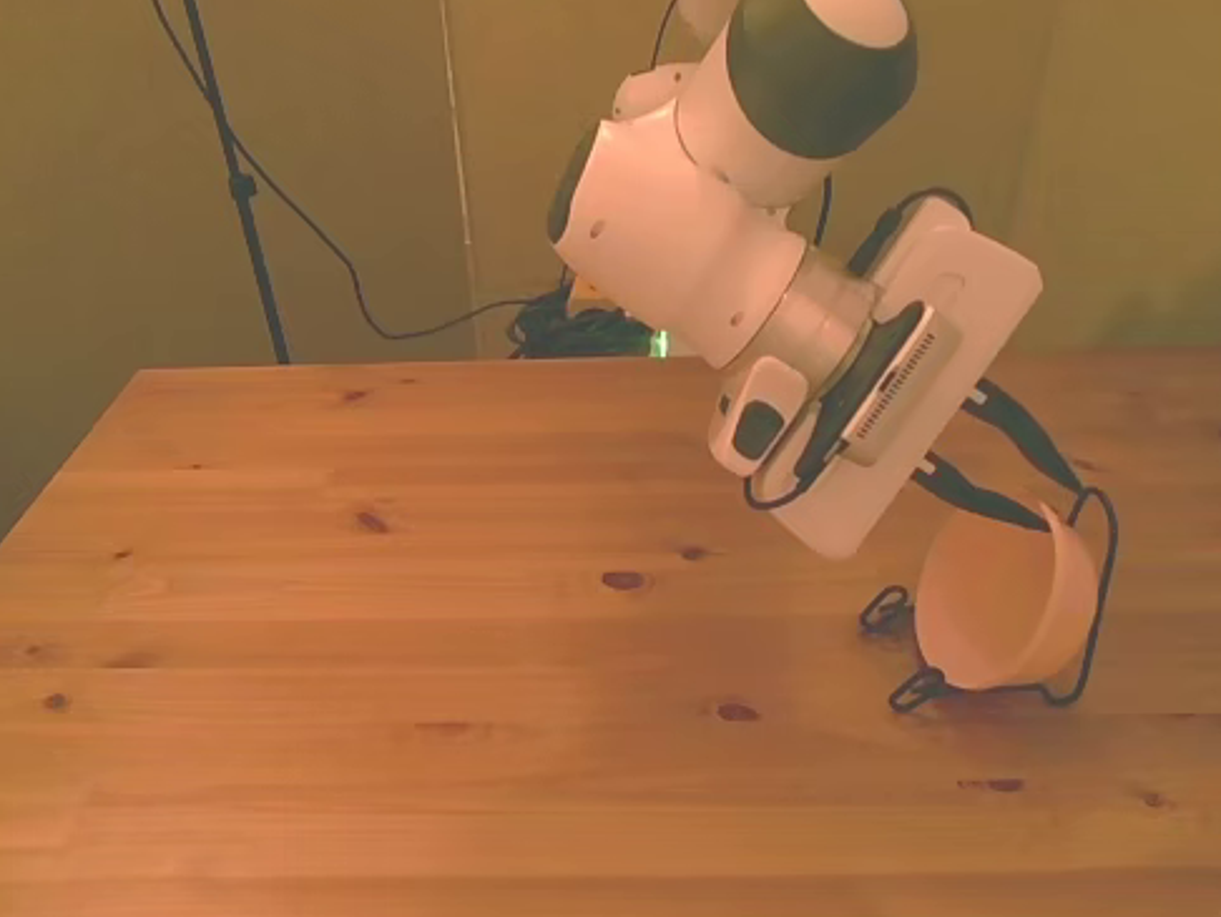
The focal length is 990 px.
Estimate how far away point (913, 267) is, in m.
0.538
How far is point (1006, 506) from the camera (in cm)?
56.9
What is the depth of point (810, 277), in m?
0.522
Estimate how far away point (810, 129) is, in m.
0.493
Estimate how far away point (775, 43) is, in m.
0.477
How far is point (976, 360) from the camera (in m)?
0.546
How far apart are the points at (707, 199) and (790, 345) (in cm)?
8.8
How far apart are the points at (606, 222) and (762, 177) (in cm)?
9.3
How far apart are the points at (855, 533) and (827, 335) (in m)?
0.121
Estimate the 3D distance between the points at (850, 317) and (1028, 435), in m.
0.134
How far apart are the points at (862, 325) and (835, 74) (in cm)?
12.8
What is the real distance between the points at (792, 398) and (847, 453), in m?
0.054
